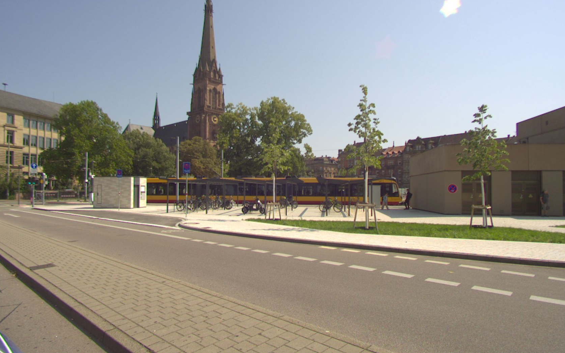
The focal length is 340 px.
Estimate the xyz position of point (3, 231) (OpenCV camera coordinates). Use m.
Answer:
(-10.17, 1.96, 11.96)

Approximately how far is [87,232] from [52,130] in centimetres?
7254

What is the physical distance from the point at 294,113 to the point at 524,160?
51295 mm

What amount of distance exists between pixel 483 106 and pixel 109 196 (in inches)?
1143

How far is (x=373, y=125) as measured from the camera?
14.2m

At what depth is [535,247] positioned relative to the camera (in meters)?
9.27

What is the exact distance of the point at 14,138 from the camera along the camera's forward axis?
74.2 meters

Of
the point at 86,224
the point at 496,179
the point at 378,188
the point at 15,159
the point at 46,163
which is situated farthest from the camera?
the point at 15,159

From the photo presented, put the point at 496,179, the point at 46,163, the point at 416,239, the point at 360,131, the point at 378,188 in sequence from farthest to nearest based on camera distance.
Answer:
the point at 46,163
the point at 378,188
the point at 496,179
the point at 360,131
the point at 416,239

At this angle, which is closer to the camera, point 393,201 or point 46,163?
point 393,201

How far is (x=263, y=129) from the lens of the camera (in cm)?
6803

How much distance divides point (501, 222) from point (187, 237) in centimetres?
1698

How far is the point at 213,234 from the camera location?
1243 cm

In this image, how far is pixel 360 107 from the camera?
47.1ft

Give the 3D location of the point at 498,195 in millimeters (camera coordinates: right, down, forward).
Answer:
(13890, 1202, 22042)

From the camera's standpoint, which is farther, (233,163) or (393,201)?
(233,163)

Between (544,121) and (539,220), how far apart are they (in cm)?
1169

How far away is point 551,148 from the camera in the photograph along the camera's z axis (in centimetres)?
2185

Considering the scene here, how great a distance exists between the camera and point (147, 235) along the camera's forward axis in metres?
12.0

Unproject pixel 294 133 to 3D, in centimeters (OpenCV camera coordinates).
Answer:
(248, -850, 6880)

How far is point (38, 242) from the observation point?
9.05 meters

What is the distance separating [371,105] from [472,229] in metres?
7.30

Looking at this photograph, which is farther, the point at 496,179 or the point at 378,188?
the point at 378,188
